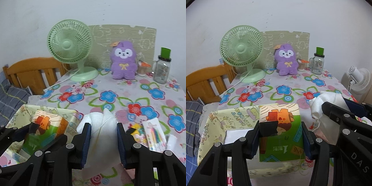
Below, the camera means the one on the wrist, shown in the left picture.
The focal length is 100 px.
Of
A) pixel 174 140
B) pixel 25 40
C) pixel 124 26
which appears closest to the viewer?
pixel 174 140

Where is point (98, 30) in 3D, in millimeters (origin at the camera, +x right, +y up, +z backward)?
(24, 369, -539)

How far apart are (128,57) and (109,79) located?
153mm

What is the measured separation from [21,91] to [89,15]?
87.7cm

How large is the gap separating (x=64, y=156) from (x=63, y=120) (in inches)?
3.08

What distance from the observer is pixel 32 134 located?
0.121 m

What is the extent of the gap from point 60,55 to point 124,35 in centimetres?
36.5

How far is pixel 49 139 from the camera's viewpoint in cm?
11.5

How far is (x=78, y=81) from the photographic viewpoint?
0.555 m

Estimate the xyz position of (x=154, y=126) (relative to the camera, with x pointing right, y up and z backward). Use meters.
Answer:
(0.165, -0.090, -0.235)

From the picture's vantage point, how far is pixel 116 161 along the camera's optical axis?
0.106 metres

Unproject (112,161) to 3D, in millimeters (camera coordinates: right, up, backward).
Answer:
(23, -84, -106)

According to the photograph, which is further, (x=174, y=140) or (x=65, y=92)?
(x=65, y=92)

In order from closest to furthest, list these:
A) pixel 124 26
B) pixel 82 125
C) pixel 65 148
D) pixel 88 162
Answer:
pixel 65 148 → pixel 88 162 → pixel 82 125 → pixel 124 26

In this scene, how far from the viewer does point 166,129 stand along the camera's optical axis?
252 mm

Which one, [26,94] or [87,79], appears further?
[26,94]

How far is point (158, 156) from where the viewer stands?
0.195ft

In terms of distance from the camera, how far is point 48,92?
1.667ft

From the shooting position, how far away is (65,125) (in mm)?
142

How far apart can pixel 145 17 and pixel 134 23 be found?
0.073m

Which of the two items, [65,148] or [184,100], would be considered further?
[184,100]

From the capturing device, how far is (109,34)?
1.764 feet

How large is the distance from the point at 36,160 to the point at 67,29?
45.5 centimetres
